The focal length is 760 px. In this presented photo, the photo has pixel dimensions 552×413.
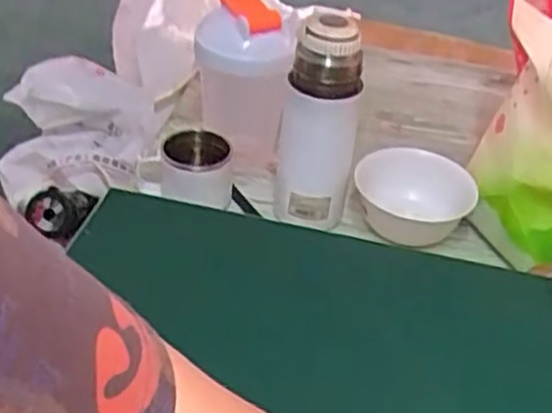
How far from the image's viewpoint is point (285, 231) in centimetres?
61.5

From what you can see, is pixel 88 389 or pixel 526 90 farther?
pixel 526 90

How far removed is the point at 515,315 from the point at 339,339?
0.137 meters

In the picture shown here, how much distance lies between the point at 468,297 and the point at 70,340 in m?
0.382

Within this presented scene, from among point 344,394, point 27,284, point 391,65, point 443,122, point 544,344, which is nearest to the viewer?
point 27,284

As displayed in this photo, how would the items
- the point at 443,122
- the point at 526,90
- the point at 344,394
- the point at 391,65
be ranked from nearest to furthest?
the point at 344,394
the point at 526,90
the point at 443,122
the point at 391,65

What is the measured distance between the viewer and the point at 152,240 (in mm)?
641

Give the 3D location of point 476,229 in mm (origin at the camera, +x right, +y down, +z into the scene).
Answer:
(197, 23, 744)

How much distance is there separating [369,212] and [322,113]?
12.4 centimetres

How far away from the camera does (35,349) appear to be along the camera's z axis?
238mm

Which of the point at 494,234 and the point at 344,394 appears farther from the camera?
the point at 494,234

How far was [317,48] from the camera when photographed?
638 millimetres

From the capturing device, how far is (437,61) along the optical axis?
112.8 centimetres

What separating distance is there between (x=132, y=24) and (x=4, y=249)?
121.7cm

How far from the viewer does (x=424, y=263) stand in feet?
1.941

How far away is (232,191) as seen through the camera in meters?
0.777

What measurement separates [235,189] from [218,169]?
0.242 ft

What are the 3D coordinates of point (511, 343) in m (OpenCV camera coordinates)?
(0.168, 0.097, 0.533)

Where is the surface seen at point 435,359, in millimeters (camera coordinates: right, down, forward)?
(114, 110, 541)

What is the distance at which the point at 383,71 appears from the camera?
3.505 feet

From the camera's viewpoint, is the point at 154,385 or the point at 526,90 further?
the point at 526,90

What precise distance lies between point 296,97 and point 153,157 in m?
0.161

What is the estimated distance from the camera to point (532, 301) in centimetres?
56.1
